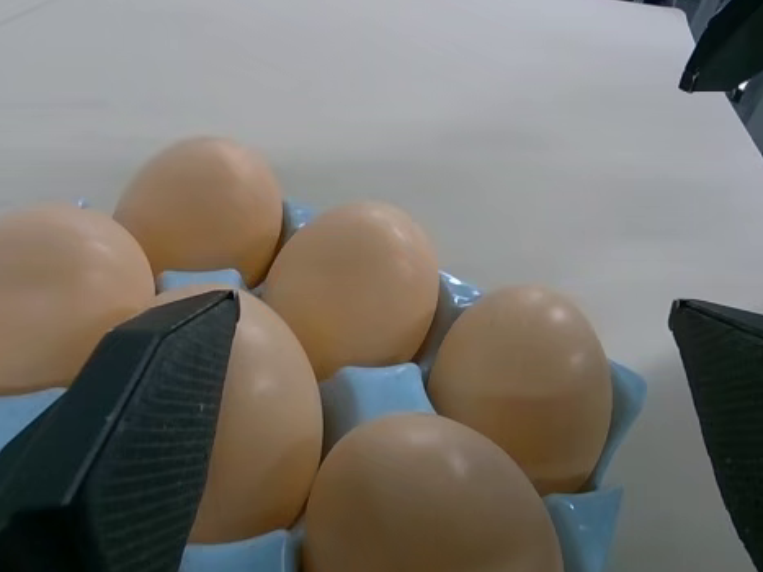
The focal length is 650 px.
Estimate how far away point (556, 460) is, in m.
0.123
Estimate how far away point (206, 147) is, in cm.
15.8
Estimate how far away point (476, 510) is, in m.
0.089
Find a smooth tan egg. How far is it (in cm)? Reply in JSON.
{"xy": [432, 551], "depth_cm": 8.5}
